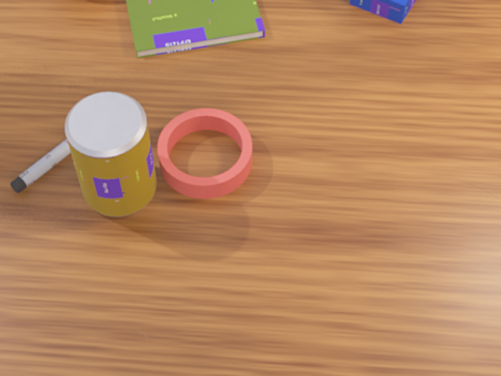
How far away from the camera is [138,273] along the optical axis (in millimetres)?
877

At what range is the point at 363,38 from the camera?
40.80 inches

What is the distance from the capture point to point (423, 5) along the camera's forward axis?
1064mm

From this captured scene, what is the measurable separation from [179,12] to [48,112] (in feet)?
0.618

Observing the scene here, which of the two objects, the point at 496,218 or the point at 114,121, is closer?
the point at 114,121

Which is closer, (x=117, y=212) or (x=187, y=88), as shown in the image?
(x=117, y=212)

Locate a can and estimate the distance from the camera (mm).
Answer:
(112, 153), 821 mm

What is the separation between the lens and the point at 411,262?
0.883 meters

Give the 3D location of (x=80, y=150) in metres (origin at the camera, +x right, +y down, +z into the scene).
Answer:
(-0.151, -0.034, 0.824)

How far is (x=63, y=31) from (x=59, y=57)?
38mm

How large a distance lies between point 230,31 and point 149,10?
0.097 meters

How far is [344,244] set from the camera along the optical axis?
89.4cm

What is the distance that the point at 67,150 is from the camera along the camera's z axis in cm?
94.2

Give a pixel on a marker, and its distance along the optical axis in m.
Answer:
(41, 167), 0.929 m

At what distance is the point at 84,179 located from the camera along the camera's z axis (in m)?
0.869

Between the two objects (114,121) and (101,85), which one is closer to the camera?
(114,121)

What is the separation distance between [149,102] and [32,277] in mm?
231

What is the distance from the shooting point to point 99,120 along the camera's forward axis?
838 millimetres

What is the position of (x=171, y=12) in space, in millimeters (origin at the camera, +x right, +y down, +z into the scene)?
(-88, -197, 1043)
